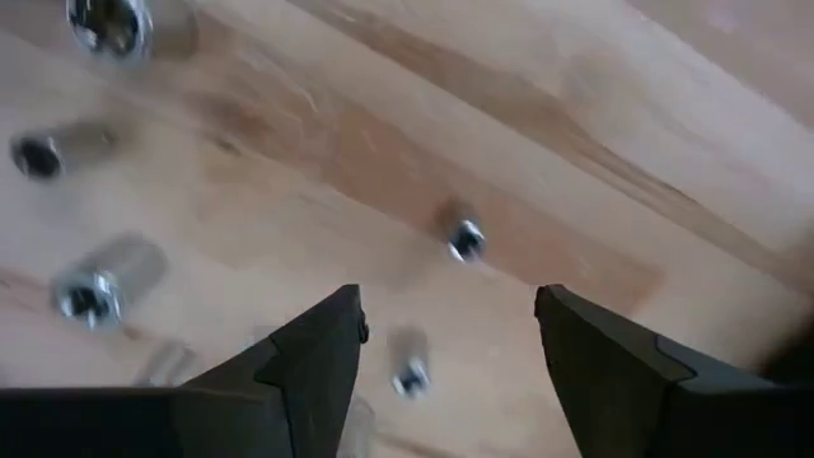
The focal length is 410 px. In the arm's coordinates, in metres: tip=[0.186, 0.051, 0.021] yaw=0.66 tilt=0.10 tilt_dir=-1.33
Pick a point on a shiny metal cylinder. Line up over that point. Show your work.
Shiny metal cylinder: at (99, 286)
Spot straight below the gripper: (450, 237)
Gap right in the image ≈ -0.103 m
Gap up in the image ≈ -0.004 m
Image right, in the arm's axes = (cos(yaw), sin(yaw)) = (cos(0.66), sin(0.66)) = (0.790, 0.613)
Image up, in the arm's axes = (-sin(yaw), cos(yaw)) = (-0.613, 0.790)
Move = gap right · image right + gap up · image up = -0.103 · (0.790, 0.613) + (-0.004) · (-0.613, 0.790) = (-0.079, -0.066) m
Goal = tip + move = (0.186, 0.051) + (-0.079, -0.066) = (0.107, -0.015) m
Distance to move = √((-0.079)² + (-0.066)²) = 0.103 m
Lined up already (within 0.02 m)? 0.103 ≥ 0.02, so no
